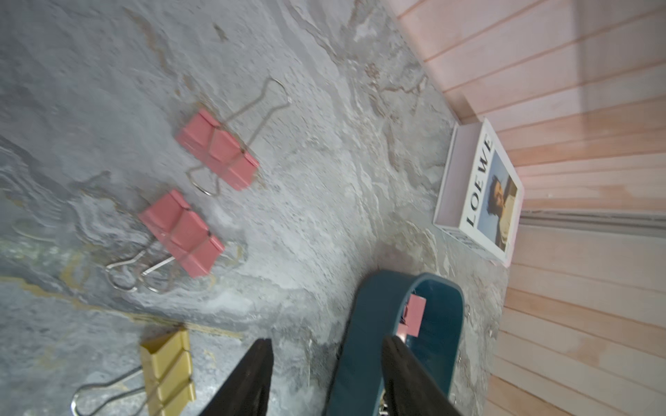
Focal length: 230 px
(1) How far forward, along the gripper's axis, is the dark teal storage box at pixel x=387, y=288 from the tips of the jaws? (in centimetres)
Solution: Roughly 11.7 centimetres ahead of the tips.
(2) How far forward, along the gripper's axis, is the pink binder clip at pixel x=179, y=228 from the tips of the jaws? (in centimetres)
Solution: Roughly 6.1 centimetres ahead of the tips.
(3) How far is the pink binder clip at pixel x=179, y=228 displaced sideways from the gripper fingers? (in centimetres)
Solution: Best guess: 9.0 centimetres left.
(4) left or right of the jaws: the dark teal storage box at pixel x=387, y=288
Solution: Should be right.
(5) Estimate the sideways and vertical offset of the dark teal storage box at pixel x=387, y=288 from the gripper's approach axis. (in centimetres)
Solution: Move the gripper 6.1 centimetres right and 8.3 centimetres down.
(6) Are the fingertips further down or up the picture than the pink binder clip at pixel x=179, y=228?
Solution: In the picture, the fingertips appear further down.
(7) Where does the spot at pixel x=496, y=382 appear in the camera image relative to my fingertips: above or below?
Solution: The spot at pixel x=496, y=382 appears below the fingertips in the camera image.
